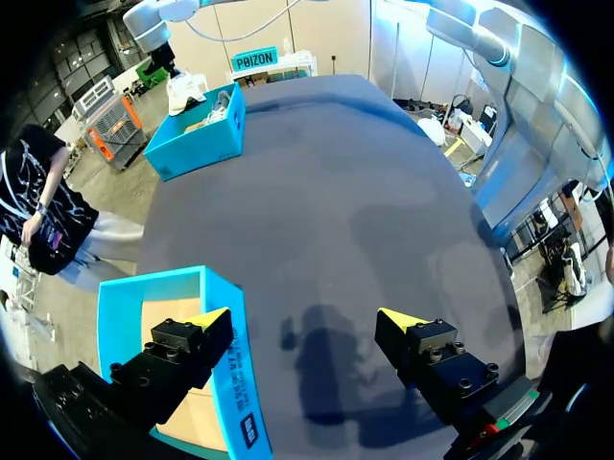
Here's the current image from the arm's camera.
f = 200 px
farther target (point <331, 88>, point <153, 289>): point <331, 88>
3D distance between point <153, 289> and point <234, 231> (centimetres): 22
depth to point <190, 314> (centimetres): 35
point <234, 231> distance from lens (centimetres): 44
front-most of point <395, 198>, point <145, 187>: point <395, 198>
